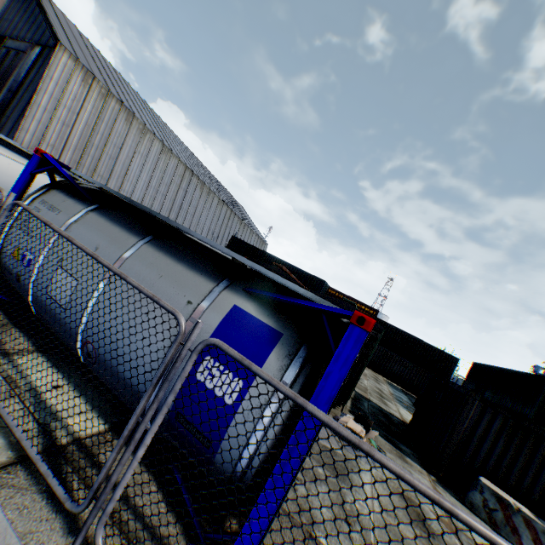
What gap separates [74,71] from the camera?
21.8 m

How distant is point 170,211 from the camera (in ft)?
113

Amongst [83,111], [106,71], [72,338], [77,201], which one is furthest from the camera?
[106,71]

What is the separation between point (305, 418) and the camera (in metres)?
2.73

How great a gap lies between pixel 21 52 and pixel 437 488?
38471 millimetres

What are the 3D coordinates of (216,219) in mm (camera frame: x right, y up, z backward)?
(-8968, 8557, -43812)

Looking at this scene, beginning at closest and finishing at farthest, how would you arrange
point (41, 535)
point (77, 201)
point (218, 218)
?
point (41, 535), point (77, 201), point (218, 218)

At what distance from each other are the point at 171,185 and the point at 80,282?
1294 inches

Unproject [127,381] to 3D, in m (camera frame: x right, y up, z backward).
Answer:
(-1.95, -1.46, -3.67)

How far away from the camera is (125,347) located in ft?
12.0

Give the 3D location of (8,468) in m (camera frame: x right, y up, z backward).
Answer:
(-2.60, -1.94, -2.69)

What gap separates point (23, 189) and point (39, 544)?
5.71 m

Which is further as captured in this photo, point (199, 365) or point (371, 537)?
point (371, 537)

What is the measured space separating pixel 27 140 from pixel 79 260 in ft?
78.3

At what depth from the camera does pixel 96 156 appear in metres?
24.9

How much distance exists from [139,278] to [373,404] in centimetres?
1466

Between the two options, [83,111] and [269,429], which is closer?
[269,429]

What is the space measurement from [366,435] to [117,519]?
6.66m

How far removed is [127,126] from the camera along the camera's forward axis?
26891 millimetres

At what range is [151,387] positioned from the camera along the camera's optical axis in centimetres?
249

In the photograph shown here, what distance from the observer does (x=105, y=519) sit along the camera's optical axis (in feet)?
7.74

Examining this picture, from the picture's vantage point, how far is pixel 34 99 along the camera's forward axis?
19.9 metres
